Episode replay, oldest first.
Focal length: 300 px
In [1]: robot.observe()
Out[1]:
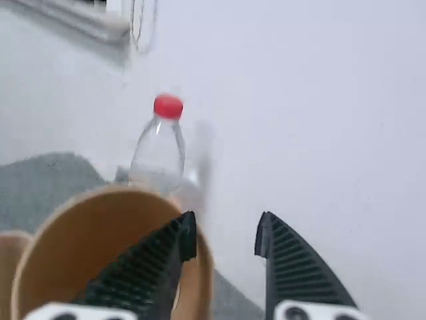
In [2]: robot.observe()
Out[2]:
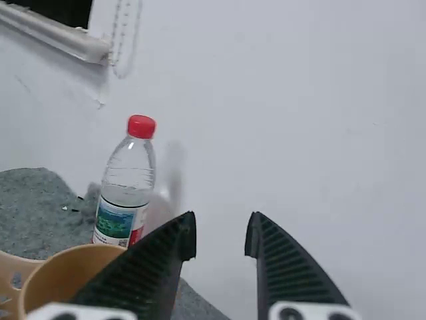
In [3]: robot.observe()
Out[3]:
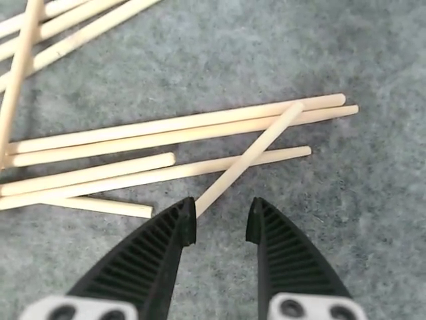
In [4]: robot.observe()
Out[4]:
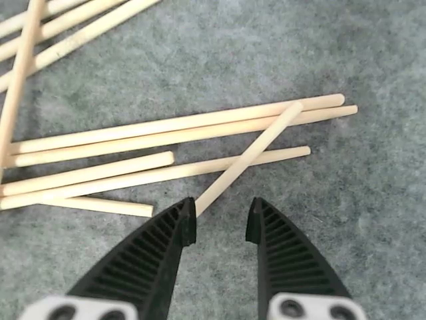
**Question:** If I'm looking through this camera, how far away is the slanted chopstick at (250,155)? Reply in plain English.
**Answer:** 129 mm from the camera.

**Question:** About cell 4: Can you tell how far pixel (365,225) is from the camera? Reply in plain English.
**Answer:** Estimated at 141 mm.

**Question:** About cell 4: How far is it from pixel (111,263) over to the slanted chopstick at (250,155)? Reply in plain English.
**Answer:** approx 69 mm

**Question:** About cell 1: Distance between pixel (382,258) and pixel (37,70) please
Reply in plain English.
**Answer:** Looks like 646 mm.

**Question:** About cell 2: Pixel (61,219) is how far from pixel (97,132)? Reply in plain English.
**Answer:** ~144 mm

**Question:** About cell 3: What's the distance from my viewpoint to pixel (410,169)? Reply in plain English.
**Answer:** Its depth is about 141 mm.

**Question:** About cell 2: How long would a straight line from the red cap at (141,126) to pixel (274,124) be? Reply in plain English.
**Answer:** Estimated: 146 mm.

